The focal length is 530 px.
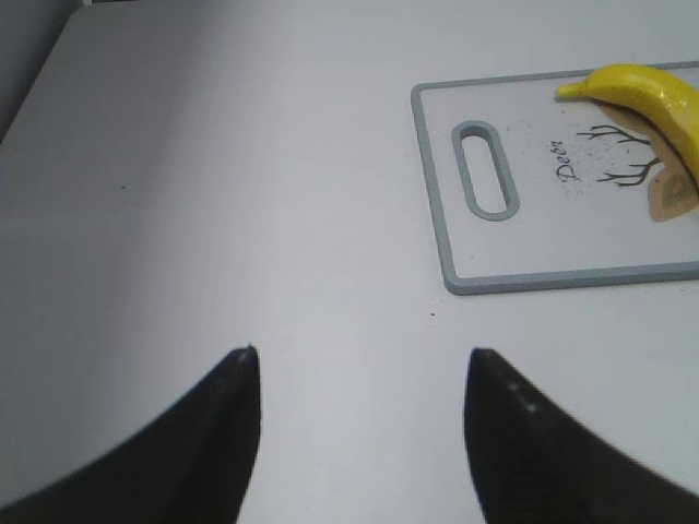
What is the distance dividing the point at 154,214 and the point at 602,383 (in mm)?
357

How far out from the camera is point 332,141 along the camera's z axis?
1.591ft

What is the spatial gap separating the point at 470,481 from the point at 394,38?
0.439m

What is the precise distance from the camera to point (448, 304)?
381mm

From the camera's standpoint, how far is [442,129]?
47.7 centimetres

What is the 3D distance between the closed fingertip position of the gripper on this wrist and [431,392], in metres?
0.237

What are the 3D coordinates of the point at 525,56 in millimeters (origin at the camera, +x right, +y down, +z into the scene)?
(172, -189, 537)

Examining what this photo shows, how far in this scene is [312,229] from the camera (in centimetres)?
42.7

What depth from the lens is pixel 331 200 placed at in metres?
0.444

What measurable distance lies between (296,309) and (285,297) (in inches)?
0.53

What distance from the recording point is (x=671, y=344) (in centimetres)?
35.3

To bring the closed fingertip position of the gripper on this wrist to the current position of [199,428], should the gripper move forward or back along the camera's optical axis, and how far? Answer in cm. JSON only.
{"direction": "back", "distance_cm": 3.7}

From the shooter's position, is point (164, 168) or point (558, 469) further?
point (164, 168)

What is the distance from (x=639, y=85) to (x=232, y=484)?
474 millimetres

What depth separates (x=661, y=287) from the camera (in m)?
0.379

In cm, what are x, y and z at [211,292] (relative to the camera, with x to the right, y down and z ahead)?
(-10.5, 3.4, 39.9)

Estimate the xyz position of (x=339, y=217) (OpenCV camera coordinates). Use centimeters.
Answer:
(-1.1, -2.3, 43.2)

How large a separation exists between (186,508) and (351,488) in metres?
0.267

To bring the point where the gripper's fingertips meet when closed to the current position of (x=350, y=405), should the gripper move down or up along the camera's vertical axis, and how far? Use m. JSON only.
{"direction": "down", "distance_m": 0.069}

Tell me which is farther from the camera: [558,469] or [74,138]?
[74,138]

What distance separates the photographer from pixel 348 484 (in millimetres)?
316

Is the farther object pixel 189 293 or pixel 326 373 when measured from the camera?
pixel 189 293

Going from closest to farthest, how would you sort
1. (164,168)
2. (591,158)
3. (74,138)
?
(591,158)
(164,168)
(74,138)

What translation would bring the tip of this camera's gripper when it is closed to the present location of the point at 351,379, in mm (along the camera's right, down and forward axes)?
(-3, 55, 232)

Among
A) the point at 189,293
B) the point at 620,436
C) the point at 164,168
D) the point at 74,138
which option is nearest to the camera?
the point at 620,436

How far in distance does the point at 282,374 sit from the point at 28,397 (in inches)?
6.65

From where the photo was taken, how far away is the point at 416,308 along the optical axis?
1.248ft
